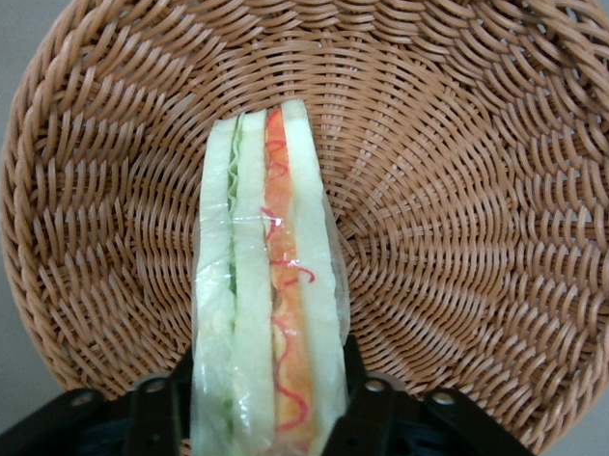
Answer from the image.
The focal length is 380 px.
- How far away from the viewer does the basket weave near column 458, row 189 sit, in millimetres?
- ~194 millimetres.
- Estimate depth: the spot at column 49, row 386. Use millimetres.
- ~255 millimetres.
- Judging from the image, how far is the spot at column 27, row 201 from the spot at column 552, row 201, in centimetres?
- ~24.7 centimetres.
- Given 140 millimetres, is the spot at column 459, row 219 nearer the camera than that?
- No.
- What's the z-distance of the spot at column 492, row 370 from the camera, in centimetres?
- ~20.5 centimetres.
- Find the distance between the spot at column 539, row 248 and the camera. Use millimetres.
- ~193 millimetres.
